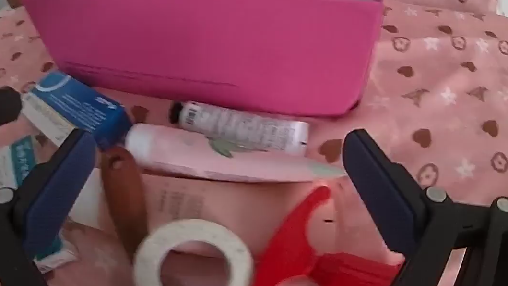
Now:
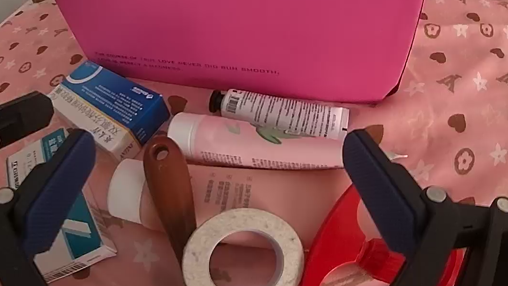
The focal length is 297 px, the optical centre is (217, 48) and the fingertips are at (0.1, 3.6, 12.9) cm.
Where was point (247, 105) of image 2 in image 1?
[205, 118]
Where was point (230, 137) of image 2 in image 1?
[185, 149]
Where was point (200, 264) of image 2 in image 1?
[150, 271]
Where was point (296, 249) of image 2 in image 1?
[244, 260]
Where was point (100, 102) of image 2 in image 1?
[66, 110]
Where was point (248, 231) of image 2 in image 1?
[197, 240]
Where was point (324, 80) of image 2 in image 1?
[282, 94]
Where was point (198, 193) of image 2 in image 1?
[152, 202]
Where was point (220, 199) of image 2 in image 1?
[173, 209]
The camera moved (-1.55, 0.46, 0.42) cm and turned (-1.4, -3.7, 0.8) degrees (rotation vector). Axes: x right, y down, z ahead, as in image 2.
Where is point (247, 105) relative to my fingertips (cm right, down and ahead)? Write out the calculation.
Match in image 1: (205, 118)
Lens distortion: small
Corrected for the turn = (205, 118) rotated by (1.4, 3.7, -0.8) degrees = (225, 110)
Disparity in x = 225 - 247 = -22 px
Pixels from centre = 225 - 217 = 8 px
Depth = (focal length × move right - pixels from centre × move ahead) / disparity = (297 × (-1.55) - 8 × 0.42) / (-22) = (-460.35 - 3.36) / (-22) = -463.71 / (-22) = 21.1 cm
Right of the camera = (x - centre x) × depth / focal length = (247 - 217) × 21.1 / 297 = 2.1 cm
Down from the camera = (y - centre y) × depth / focal length = (105 - 48) × 21.1 / 297 = 4.0 cm
From the fingertips = (right, down, depth) - fingertips = (2.1, 4.0, 21.1) - (0.1, 3.6, 12.9) = (2.0, 0.4, 8.2) cm
If I closed now, would that point be between the fingertips? no
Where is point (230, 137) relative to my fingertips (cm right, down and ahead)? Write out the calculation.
Match in image 1: (185, 149)
Lens distortion: too large to triangulate
Depth by eye ≈ 17.4 cm
Right of the camera ≈ 0.8 cm
Down from the camera ≈ 5.4 cm
From the fingertips = (right, down, depth) - fingertips = (0.8, 5.4, 17.4) - (0.1, 3.6, 12.9) = (0.7, 1.8, 4.5) cm
If I closed now, would that point be between the fingertips? no
